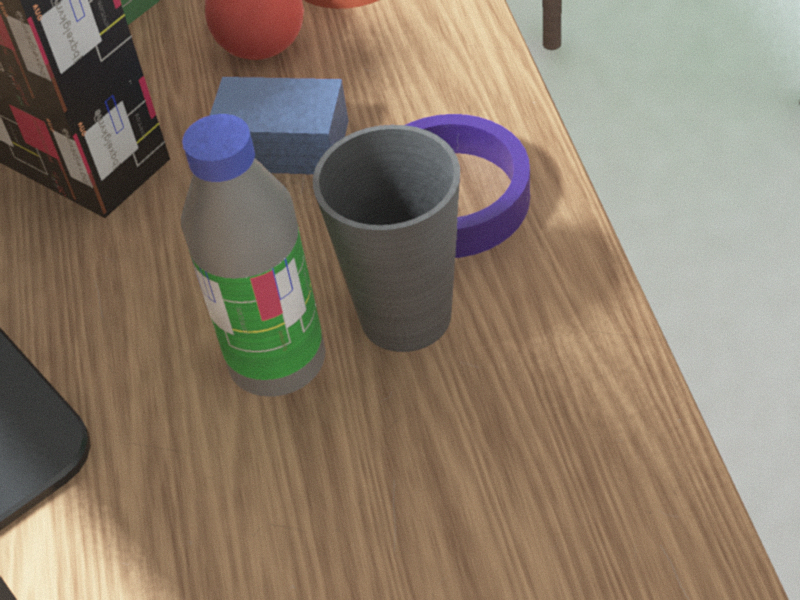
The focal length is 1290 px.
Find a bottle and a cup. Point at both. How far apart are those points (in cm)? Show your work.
Bottle: at (249, 261), depth ≈ 59.4 cm
Cup: at (399, 256), depth ≈ 61.4 cm
Offset across the image ≈ 6.9 cm
Depth offset = 61.4 - 59.4 = 2.0 cm
Straight-line distance = sqrt(offset across the image^2 + depth offset^2) = sqrt(6.9^2 + 2.0^2) = 7.2 cm
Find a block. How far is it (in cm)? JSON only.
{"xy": [286, 118], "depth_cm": 76.1}
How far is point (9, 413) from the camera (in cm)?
67.1
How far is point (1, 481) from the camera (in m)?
0.644
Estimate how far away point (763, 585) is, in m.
0.582
